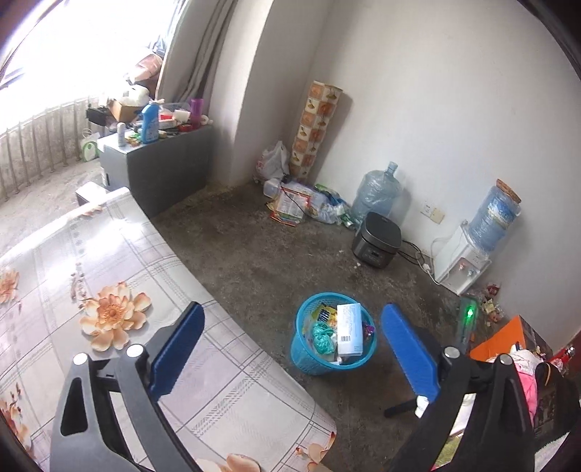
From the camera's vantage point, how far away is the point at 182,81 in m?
0.94

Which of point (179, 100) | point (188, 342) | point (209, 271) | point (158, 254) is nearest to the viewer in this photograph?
point (188, 342)

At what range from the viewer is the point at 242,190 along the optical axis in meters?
1.39

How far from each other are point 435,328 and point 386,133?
47.70 inches

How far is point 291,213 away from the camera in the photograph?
1.28 metres

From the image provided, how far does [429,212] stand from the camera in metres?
1.31

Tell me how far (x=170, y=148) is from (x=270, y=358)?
1008 millimetres

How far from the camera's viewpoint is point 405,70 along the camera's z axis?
3.060ft

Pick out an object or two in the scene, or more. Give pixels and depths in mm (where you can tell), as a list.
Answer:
- white box (349, 333): 578 mm
- blue trash basket (309, 359)
- green bag (324, 338): 571 mm

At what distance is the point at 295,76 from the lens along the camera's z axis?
1.17m

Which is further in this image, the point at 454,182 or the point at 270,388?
the point at 454,182

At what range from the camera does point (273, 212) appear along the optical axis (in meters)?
1.28

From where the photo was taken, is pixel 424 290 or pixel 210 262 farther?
pixel 424 290

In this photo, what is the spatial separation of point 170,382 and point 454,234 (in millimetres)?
1660

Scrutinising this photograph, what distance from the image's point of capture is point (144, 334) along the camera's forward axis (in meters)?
0.21

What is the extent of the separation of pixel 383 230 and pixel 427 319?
0.55 meters

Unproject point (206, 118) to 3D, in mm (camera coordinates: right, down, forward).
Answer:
(-464, -693, 1030)

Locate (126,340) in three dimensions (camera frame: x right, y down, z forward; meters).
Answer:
(-0.196, 0.115, 0.195)
